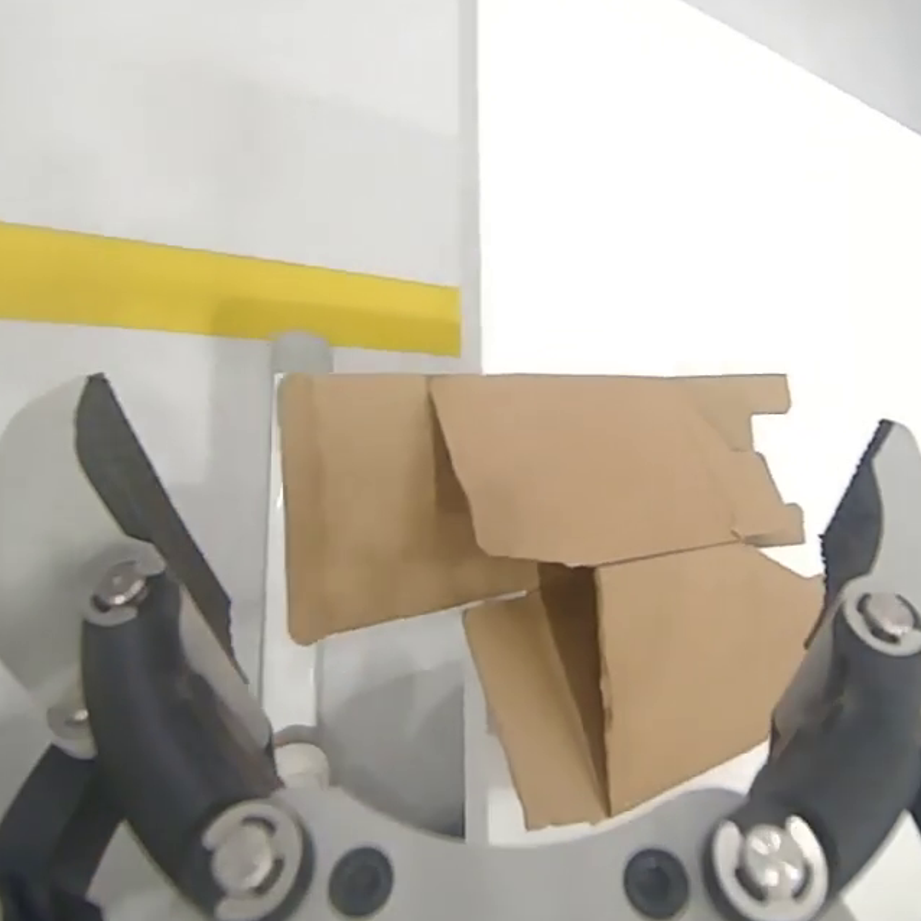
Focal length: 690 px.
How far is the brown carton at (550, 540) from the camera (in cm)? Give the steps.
Real span: about 15.4 cm
Edges: (550, 377), (550, 823)
Span in pixels = 823 - 377 = 446 px
Depth = focal length * real span / span in pixels = 690 * 15.4 / 446 = 23.8 cm
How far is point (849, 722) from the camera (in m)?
0.07
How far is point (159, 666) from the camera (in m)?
0.08
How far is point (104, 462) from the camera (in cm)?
9.9
